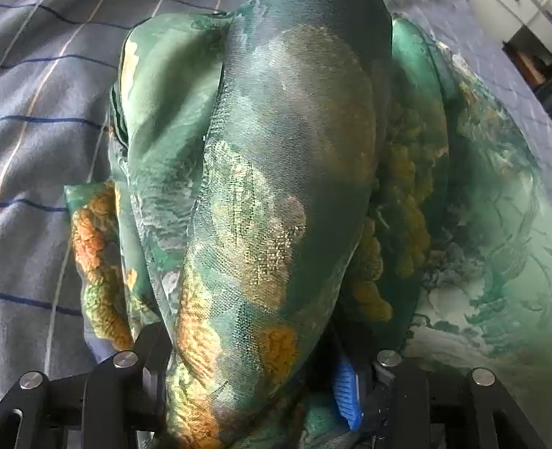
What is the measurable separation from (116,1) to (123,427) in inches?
10.77

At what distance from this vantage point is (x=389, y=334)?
0.12 m

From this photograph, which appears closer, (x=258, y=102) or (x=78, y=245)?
(x=258, y=102)

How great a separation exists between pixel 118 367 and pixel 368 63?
98 mm

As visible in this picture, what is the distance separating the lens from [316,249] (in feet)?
0.23

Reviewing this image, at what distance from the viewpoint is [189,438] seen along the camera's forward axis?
67 millimetres

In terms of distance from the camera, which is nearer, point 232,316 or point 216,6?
point 232,316

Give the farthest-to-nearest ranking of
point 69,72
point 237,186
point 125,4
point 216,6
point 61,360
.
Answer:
point 216,6
point 125,4
point 69,72
point 61,360
point 237,186

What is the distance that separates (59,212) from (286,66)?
0.13 metres

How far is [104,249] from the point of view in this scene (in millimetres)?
111

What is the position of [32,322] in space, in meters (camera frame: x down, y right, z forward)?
(0.043, -0.103, 0.108)

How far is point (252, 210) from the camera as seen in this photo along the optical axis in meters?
0.07

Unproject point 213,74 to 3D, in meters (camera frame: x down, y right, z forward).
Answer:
(-0.049, -0.020, 0.099)

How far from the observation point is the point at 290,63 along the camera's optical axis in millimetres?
67

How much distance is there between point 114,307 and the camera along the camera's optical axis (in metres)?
0.10

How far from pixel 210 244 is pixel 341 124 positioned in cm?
3.8

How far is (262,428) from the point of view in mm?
78

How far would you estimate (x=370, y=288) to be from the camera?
11.2 cm

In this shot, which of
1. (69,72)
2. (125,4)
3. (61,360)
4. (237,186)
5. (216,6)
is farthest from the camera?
(216,6)

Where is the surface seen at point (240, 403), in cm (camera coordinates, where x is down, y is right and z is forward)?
(4.2, -0.8, 6.9)

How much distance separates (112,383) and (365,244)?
0.288 feet

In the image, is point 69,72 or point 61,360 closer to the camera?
point 61,360

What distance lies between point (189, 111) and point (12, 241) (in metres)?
0.11
